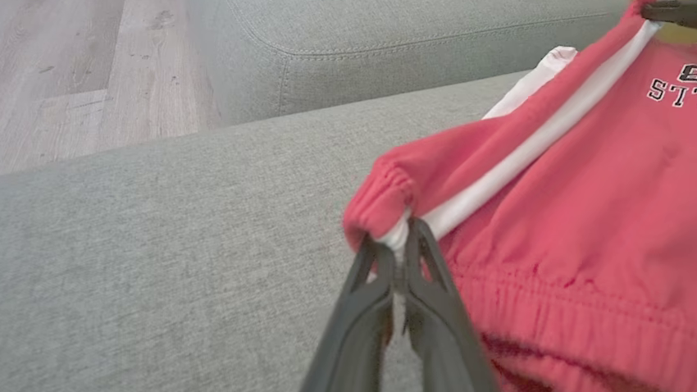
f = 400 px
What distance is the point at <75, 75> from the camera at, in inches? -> ~39.3 in
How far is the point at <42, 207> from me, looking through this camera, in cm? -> ~18.8 cm
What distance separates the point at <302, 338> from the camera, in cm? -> ~13.0 cm
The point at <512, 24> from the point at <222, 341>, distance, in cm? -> ~45.3 cm
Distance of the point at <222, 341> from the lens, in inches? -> ~5.2 in
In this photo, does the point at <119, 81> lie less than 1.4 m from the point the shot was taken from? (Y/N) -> Y
